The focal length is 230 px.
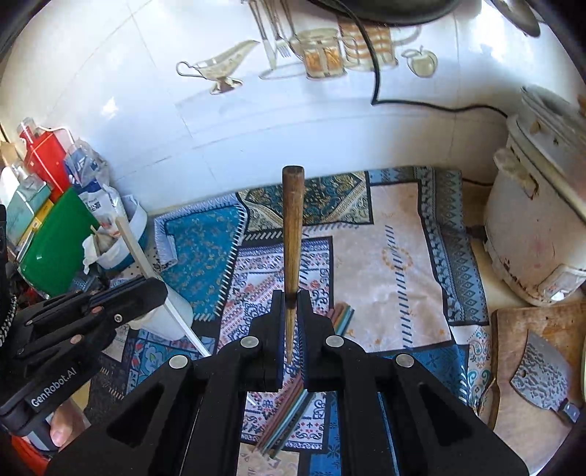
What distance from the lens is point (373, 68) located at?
0.217 m

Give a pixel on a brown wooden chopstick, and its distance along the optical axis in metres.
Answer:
[292, 219], 0.083 metres

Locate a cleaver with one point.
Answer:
(542, 374)

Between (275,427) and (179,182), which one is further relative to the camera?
(179,182)

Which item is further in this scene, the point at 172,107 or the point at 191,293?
the point at 191,293

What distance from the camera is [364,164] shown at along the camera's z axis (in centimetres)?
34.9

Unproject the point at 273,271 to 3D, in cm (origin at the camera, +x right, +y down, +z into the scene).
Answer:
(-2.1, 4.9, 36.8)

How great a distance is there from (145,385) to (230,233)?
0.410 metres

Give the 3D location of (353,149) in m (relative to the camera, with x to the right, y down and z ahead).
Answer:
(0.106, -0.147, 0.329)

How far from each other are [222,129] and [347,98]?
20.3cm

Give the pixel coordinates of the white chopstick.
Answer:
(133, 242)

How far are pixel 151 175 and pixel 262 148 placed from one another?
26.8 cm

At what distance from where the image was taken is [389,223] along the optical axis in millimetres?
364

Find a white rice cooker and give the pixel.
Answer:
(534, 219)

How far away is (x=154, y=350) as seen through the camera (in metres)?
0.323

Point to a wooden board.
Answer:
(512, 413)

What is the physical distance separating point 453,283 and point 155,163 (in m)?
0.585

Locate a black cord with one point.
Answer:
(377,66)

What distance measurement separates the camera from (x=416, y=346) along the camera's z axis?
0.773 ft

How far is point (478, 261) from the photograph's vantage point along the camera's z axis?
269 mm

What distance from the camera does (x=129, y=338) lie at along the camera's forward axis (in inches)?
13.76

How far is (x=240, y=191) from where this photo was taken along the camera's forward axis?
0.416 m

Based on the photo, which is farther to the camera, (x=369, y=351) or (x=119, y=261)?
(x=119, y=261)
